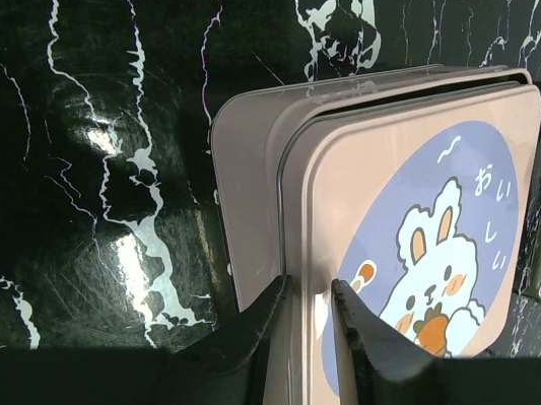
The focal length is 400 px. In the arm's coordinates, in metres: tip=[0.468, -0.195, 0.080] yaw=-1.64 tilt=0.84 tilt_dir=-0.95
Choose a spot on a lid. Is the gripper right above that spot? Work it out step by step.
Lid: pixel (404, 196)
Where the gripper would land: (312, 286)
Offset right in the image ≈ 0.046 m
Offset up in the image ≈ 0.028 m
Image right, in the arm's axes = (cos(yaw), sin(yaw)) = (cos(-1.64), sin(-1.64)) = (-0.069, -0.998)
Image up, in the arm's axes = (-sin(yaw), cos(yaw)) = (0.998, -0.069)
Move = offset right × image right + offset up × image up = 0.046 × (-0.069, -0.998) + 0.028 × (0.998, -0.069) = (0.025, -0.048) m
New position = tip + move = (0.468, -0.195) + (0.025, -0.048) = (0.493, -0.243) m
Distance to move = √(0.025² + (-0.048)²) = 0.054 m
Lined up (within 0.02 m)? 0.054 ≥ 0.02, so no
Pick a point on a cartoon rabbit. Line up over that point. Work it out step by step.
Cartoon rabbit: pixel (431, 308)
Where the gripper would land: (312, 286)
Offset right in the image ≈ 0.087 m
Offset up in the image ≈ -0.044 m
Image right, in the arm's axes = (cos(yaw), sin(yaw)) = (cos(-1.64), sin(-1.64)) = (-0.069, -0.998)
Image up, in the arm's axes = (-sin(yaw), cos(yaw)) = (0.998, -0.069)
Move = offset right × image right + offset up × image up = 0.087 × (-0.069, -0.998) + (-0.044) × (0.998, -0.069) = (-0.050, -0.084) m
New position = tip + move = (0.468, -0.195) + (-0.050, -0.084) = (0.418, -0.279) m
Distance to move = √((-0.050)² + (-0.084)²) = 0.098 m
Lined up before the move (within 0.02 m)? 0.098 ≥ 0.02, so no
